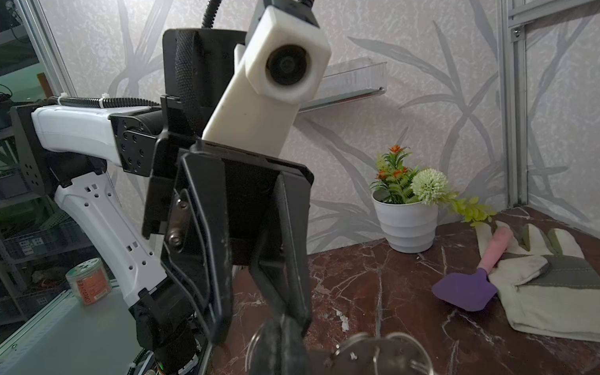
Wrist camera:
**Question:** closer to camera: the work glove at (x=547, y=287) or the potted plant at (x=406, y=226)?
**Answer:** work glove

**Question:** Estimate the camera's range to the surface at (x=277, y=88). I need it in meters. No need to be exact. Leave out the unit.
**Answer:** 0.14

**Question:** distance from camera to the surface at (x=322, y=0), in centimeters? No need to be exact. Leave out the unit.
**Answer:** 59

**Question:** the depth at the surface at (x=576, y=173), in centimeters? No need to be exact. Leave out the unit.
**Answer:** 58

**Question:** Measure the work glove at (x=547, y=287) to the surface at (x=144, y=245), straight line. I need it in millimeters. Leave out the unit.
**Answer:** 618

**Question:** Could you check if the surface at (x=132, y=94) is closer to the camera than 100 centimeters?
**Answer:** yep

